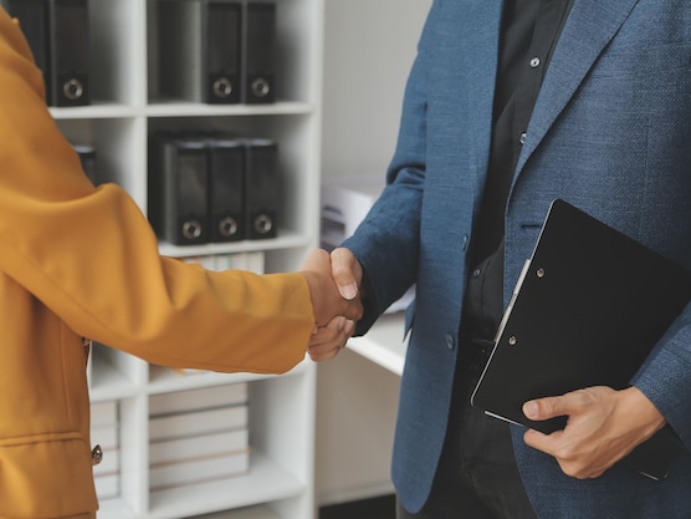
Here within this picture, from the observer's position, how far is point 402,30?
342cm

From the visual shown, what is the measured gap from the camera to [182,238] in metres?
2.78

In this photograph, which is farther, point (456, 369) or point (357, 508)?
point (357, 508)

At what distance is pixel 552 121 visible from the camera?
143 cm

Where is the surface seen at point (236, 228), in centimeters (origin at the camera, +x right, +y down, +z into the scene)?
(-29, -8, 287)

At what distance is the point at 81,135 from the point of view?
116 inches

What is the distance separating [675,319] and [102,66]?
6.01 feet

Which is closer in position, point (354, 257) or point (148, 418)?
point (354, 257)

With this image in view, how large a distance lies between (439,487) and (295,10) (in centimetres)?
166

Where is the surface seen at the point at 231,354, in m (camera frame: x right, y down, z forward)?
(-0.15, 0.13, 1.44)

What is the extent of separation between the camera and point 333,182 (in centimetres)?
328

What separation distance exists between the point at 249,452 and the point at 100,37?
1304mm

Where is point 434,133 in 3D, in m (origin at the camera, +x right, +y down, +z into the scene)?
(0.14, -0.20, 1.67)

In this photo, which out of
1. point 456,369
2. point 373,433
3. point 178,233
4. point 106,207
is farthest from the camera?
point 373,433

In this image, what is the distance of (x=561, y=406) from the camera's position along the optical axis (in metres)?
1.38

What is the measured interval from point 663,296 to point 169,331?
2.14 ft

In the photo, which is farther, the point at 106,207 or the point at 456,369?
the point at 456,369

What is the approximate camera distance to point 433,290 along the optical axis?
1658 millimetres

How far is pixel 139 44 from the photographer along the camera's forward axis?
2629 millimetres

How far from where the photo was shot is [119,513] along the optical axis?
9.44 feet

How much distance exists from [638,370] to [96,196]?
747mm

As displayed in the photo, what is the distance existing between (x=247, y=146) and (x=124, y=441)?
34.4 inches

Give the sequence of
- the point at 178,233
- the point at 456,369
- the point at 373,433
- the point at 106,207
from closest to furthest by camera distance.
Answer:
the point at 106,207
the point at 456,369
the point at 178,233
the point at 373,433
